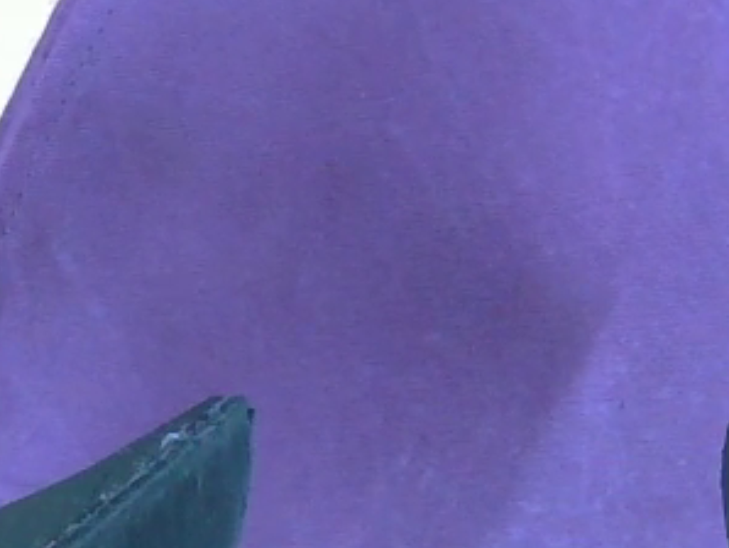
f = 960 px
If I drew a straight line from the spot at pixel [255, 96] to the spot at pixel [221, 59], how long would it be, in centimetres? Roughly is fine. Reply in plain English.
The distance of the spot at pixel [255, 96] from the spot at pixel [221, 59] is about 1 centimetre.
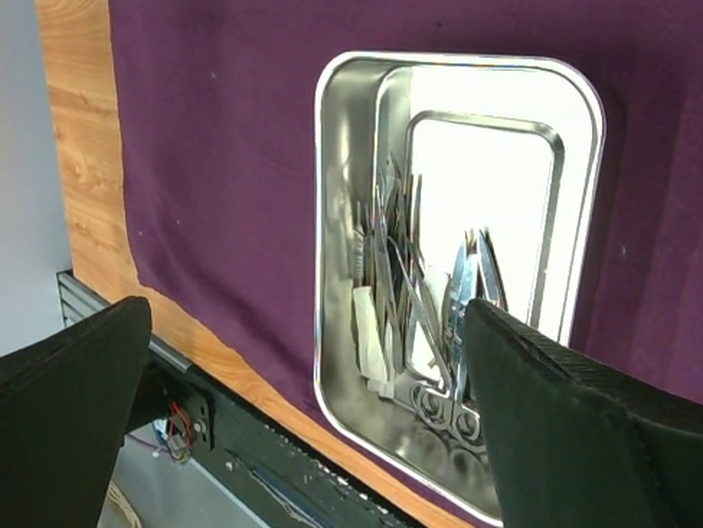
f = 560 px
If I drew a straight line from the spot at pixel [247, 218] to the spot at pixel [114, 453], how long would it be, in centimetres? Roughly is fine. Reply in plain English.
The distance of the spot at pixel [247, 218] from the spot at pixel [114, 453] is about 34 centimetres.
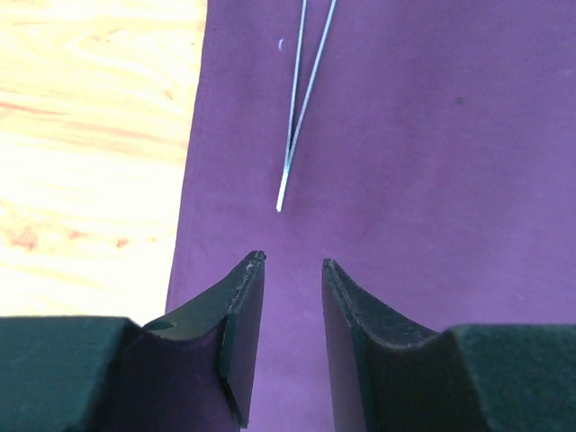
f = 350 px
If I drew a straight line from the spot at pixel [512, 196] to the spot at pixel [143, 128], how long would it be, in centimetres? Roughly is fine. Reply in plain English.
The distance of the spot at pixel [512, 196] from the spot at pixel [143, 128] is about 21 centimetres.
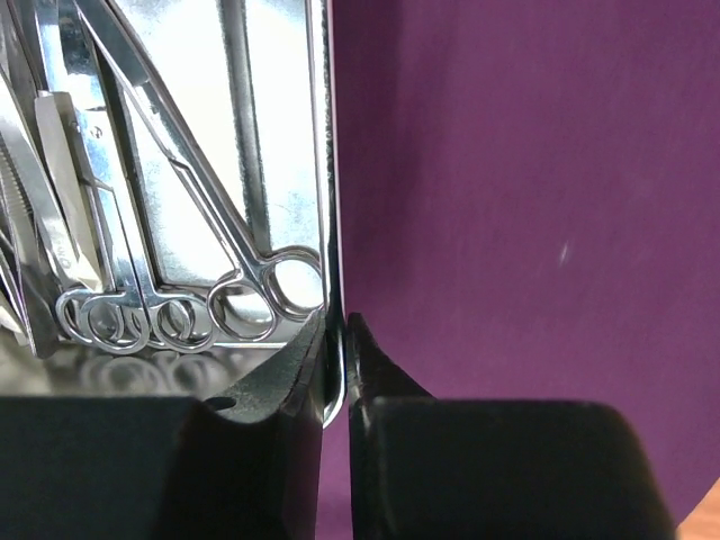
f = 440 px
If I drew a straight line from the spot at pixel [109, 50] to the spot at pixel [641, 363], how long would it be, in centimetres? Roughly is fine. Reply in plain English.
The distance of the spot at pixel [109, 50] from the spot at pixel [641, 363] is about 22 centimetres.
